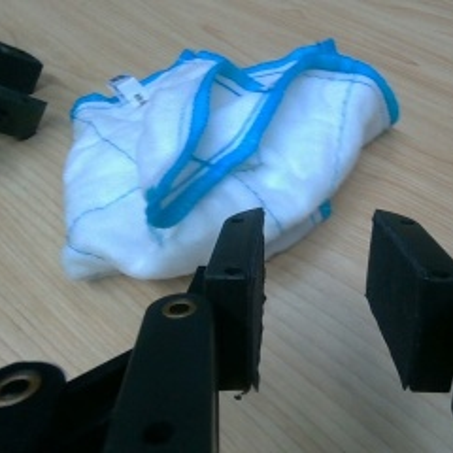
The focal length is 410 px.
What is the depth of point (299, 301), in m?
0.174
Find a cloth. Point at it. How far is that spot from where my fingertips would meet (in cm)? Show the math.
Where the fingertips would meet: at (309, 250), depth: about 11.2 cm
Cloth: at (227, 150), depth: about 17.0 cm
Forward = object depth - fingertip depth = 17.0 - 11.2 = 5.8 cm
Right of the fingertips: about -2.9 cm
Down from the fingertips: about -3.8 cm
Distance = sqrt(forward^2 + right^2 + down^2) = sqrt(5.8^2 + (-2.9)^2 + (-3.8)^2) = 7.5 cm
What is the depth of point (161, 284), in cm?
17.8
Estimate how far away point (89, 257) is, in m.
0.165
